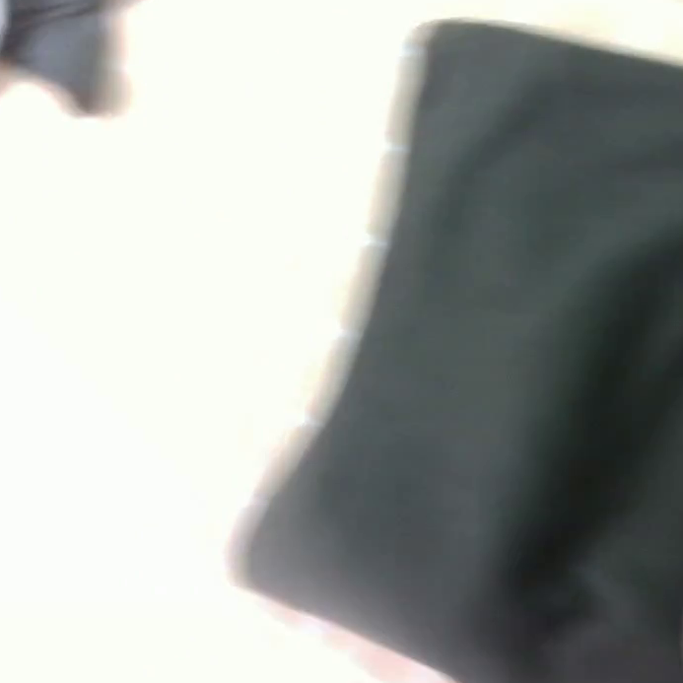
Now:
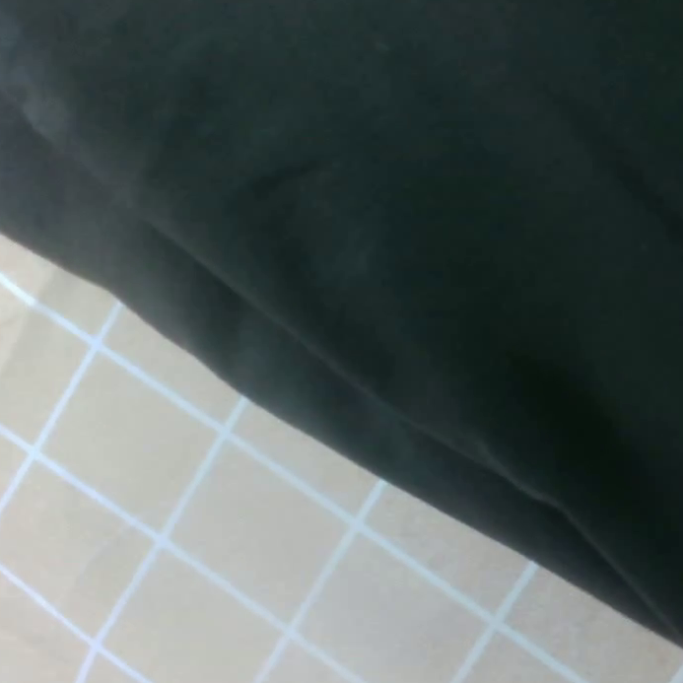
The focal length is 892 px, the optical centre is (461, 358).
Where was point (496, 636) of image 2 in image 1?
out of view
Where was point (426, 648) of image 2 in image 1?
out of view
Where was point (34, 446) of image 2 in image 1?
out of view
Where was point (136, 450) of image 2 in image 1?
out of view
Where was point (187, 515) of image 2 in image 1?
out of view
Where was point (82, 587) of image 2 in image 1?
out of view
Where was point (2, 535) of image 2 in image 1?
out of view
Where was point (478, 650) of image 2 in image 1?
out of view
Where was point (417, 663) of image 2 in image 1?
out of view
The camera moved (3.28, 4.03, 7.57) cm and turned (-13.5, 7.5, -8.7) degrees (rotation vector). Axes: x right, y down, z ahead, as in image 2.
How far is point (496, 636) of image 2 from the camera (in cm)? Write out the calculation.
Same point in image 1: out of view, so can't triangulate
Depth ~ 24.8 cm
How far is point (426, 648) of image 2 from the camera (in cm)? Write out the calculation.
Same point in image 1: out of view, so can't triangulate
Depth ~ 25.4 cm
